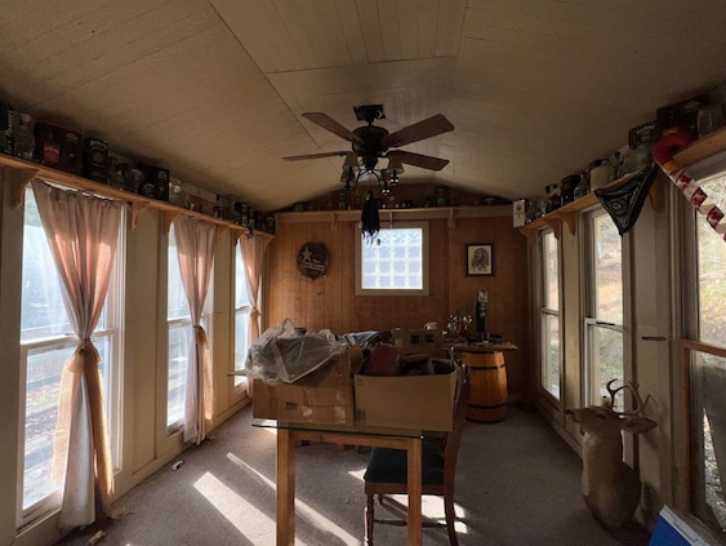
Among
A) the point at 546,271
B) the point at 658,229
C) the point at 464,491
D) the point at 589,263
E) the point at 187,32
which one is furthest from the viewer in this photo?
the point at 546,271

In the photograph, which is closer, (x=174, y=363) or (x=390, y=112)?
(x=390, y=112)

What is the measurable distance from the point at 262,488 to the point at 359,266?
2787 mm

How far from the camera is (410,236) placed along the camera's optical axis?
460 cm

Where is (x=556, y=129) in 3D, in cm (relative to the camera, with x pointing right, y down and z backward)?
(131, -97, -234)

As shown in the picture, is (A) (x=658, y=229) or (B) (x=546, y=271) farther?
(B) (x=546, y=271)

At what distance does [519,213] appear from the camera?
4.00m

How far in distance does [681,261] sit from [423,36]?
5.78 feet

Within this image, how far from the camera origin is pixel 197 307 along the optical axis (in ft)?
10.6

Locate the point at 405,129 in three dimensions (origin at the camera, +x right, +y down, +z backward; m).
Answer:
(0.23, -0.77, -1.87)

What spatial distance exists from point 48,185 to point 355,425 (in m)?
2.10

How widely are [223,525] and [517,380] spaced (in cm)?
346

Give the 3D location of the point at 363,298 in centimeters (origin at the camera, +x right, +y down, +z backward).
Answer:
(1, 34, -465)

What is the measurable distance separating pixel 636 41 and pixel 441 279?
3.23 m

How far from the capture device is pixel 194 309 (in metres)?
3.19

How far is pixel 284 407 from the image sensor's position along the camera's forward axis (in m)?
1.62

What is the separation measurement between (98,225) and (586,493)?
342 centimetres

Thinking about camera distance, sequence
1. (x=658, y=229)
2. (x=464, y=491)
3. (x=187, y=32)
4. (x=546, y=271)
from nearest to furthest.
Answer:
1. (x=187, y=32)
2. (x=658, y=229)
3. (x=464, y=491)
4. (x=546, y=271)

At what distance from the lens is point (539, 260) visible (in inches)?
157

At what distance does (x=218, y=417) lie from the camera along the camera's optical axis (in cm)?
363

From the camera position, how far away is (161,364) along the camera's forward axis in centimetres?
285

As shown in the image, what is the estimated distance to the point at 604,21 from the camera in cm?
135
